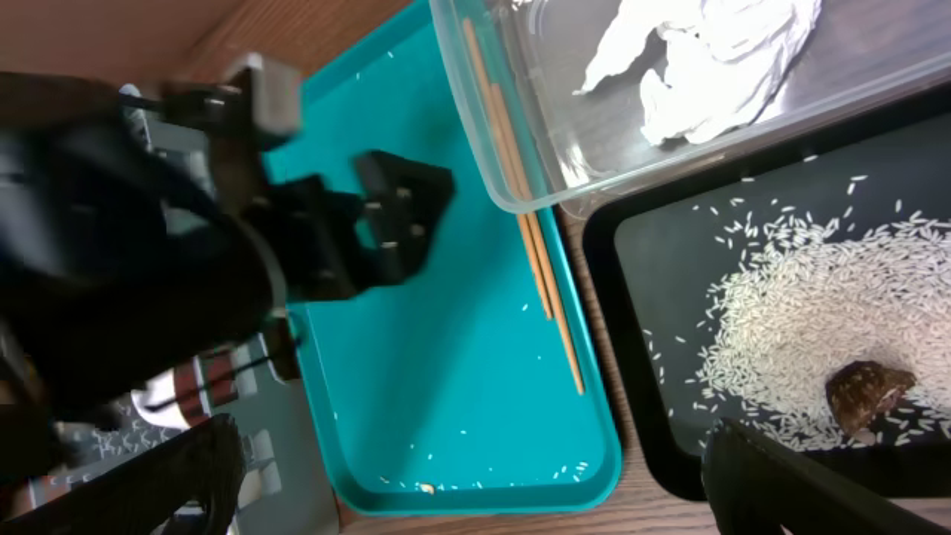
Along the direction of approach, how far does the teal tray seen at [450, 409] lie ahead of the tips (millimeters)?
254 mm

How much further along its pointing direction must the tool tip go to reach the level of the shallow black rectangular plastic tray seen at [656, 266] (millimeters)?
221 mm

Please report the left/right offset of the teal tray seen at [450, 409] from the gripper. Use millimeters.
Left by 19 mm

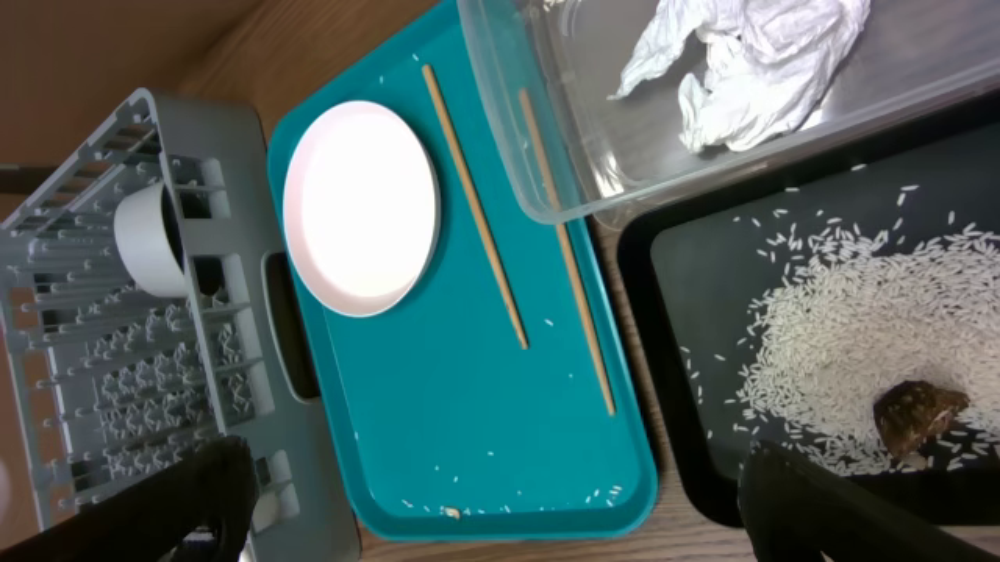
Along the direction of approach, how far does the round pinkish-white plate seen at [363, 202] lie ahead of the tips (millimeters)?
375 mm

Please report the left/right offset of the round pinkish-white plate from the gripper. Use millimeters.
Left by 123 mm

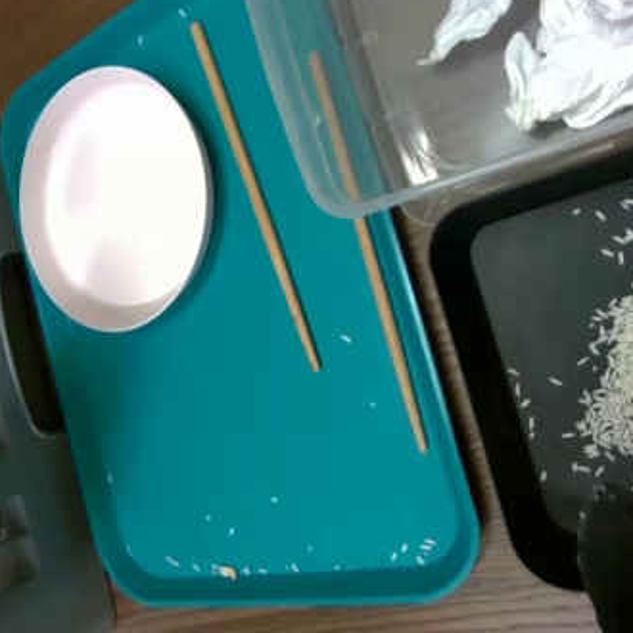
Along the direction of approach, how far does the teal tray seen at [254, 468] lie ahead of the tips (millimeters)?
256 mm

Please report the left/right offset of the round pinkish-white plate seen at [117, 192] from the gripper. Use millimeters.
Left by 123 mm

